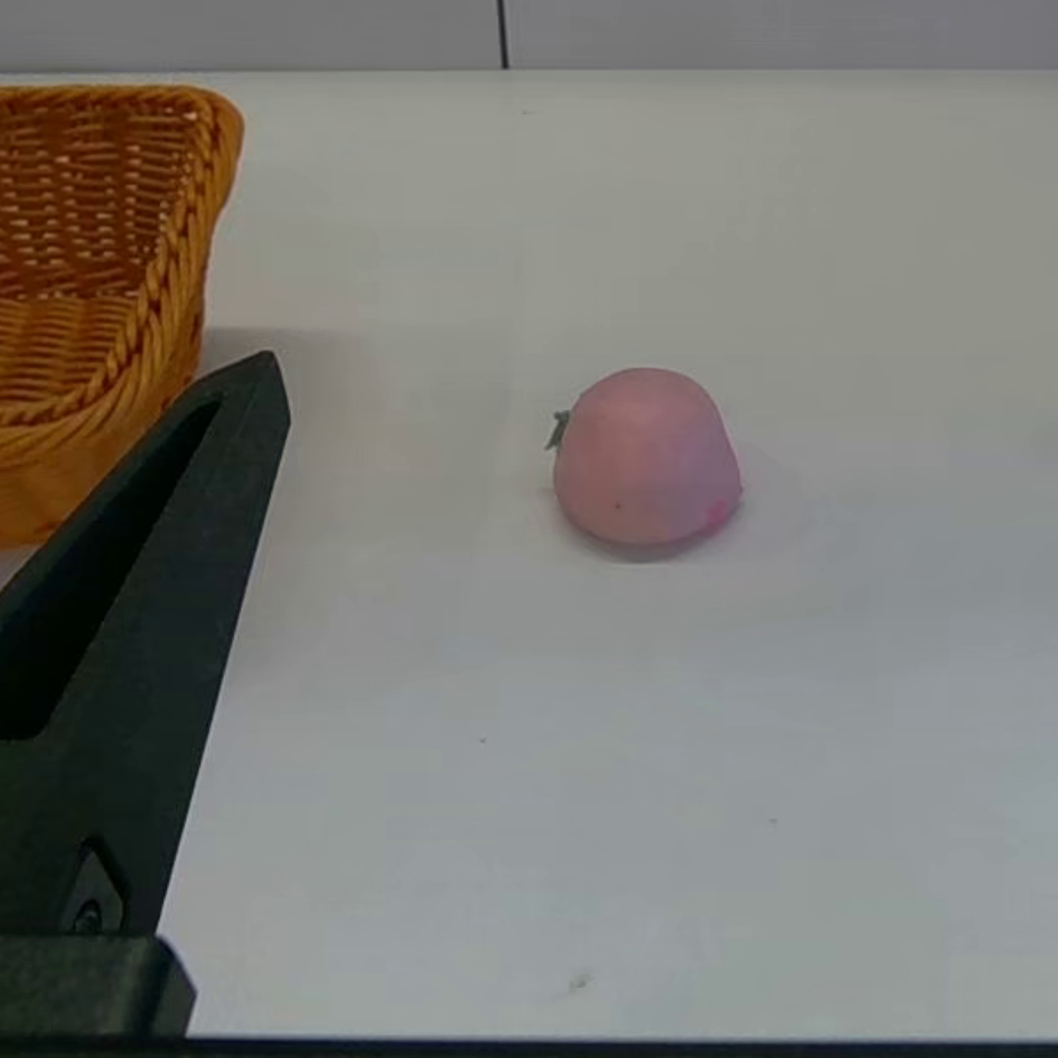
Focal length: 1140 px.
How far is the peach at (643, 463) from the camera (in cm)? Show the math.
Real span ≈ 5.9 cm
Endpoints: (556, 500), (725, 430)
Span in the image = sqrt((725 - 556)^2 + (500 - 430)^2) = 183 px
Distance from the camera = focal length * real span / span in the image = 1140 * 5.9 / 183 = 36.8 cm
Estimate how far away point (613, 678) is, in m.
0.340
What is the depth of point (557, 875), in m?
0.292
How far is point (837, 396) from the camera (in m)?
0.444
